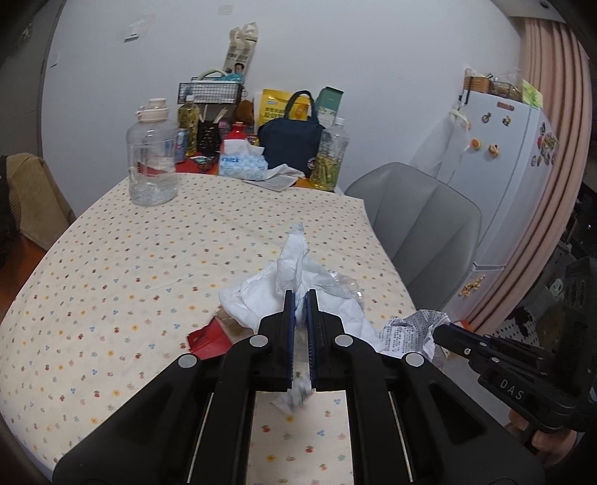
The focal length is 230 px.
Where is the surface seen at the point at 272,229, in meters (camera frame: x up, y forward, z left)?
(0.019, 0.449, 0.050)

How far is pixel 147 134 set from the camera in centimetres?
34.3

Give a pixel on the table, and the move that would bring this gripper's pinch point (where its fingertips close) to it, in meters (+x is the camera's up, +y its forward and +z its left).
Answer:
(112,261), offset (-0.001, 0.140, 0.290)

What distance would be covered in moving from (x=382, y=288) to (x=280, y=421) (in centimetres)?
27.4

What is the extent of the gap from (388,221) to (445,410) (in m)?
0.722

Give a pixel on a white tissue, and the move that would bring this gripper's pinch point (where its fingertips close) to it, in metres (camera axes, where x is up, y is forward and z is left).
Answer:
[294,268], offset (0.016, 0.011, 0.002)

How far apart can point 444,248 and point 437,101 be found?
92.6cm

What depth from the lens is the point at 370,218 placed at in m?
0.733

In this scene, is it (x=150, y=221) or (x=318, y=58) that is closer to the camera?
(x=150, y=221)

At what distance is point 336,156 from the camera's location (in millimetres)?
653

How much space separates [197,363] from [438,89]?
4.667ft

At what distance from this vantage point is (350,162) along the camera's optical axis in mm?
1109

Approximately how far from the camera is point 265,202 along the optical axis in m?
0.540

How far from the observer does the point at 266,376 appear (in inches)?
2.56

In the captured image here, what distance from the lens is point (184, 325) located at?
0.769 ft

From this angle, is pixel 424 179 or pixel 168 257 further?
pixel 424 179

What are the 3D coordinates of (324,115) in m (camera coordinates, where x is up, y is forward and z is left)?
(0.538, 0.898, -0.113)

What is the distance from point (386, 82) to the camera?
0.873 meters

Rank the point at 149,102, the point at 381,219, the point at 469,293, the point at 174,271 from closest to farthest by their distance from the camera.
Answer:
the point at 174,271
the point at 149,102
the point at 381,219
the point at 469,293
